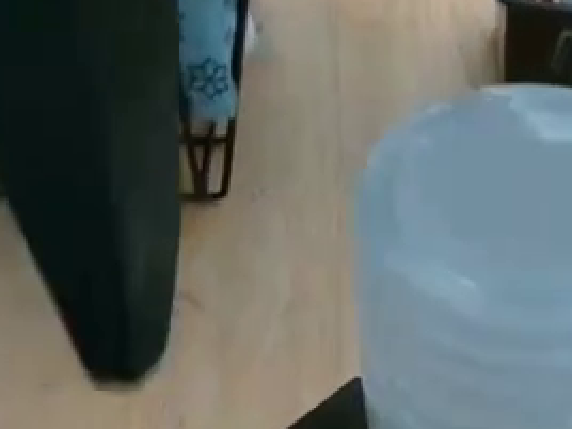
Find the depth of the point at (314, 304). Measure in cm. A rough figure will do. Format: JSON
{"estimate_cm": 17}
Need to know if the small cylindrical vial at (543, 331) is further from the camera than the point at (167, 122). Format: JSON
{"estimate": false}
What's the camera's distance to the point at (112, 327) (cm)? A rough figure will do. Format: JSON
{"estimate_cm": 6}
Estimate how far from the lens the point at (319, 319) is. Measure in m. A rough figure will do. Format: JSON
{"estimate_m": 0.17}
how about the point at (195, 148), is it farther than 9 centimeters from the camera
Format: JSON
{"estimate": true}
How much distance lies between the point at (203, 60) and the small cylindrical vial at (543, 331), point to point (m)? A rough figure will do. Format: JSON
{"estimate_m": 0.12}
